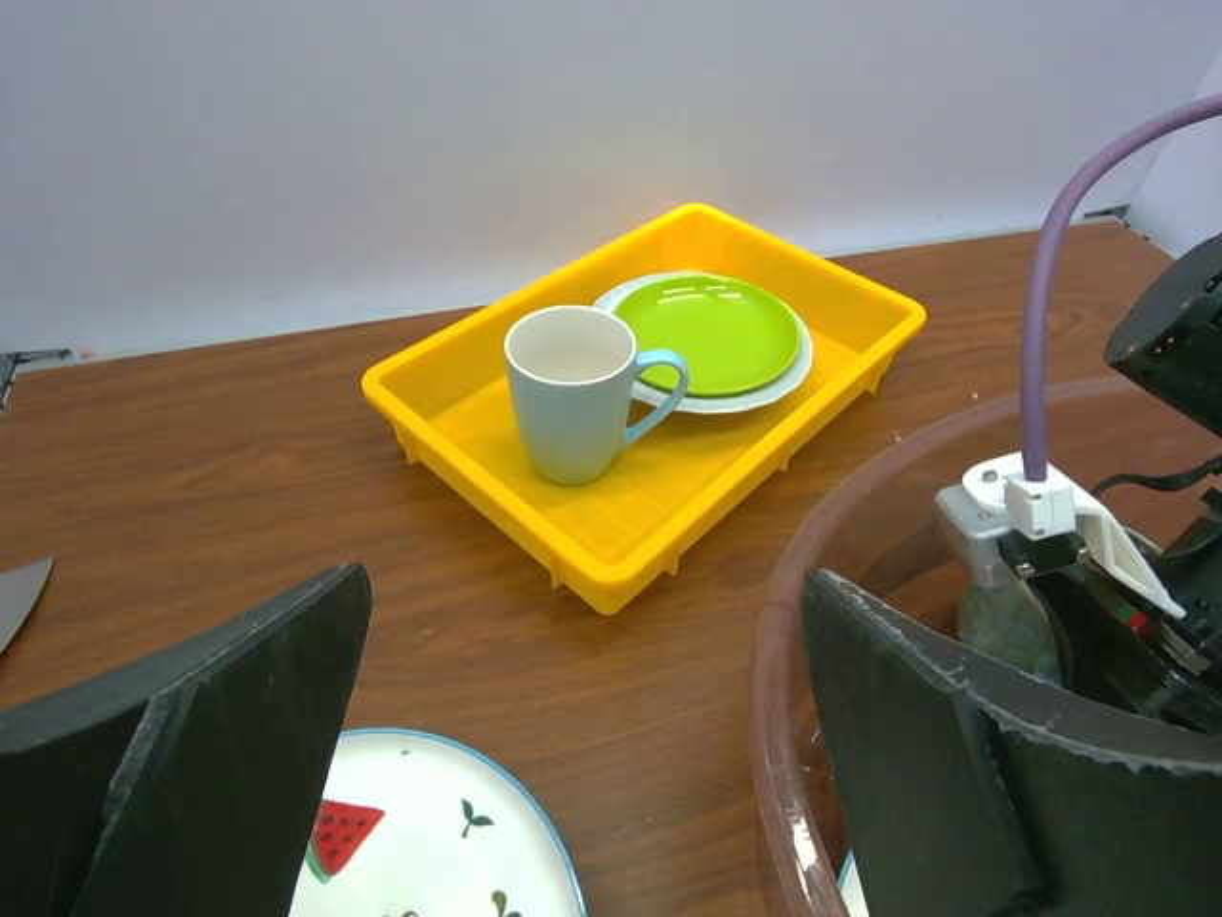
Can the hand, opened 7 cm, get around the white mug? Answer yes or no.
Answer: no
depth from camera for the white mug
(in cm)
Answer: approx. 45 cm
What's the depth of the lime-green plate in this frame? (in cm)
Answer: approx. 60 cm
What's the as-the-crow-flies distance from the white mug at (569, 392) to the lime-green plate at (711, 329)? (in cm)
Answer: approx. 20 cm
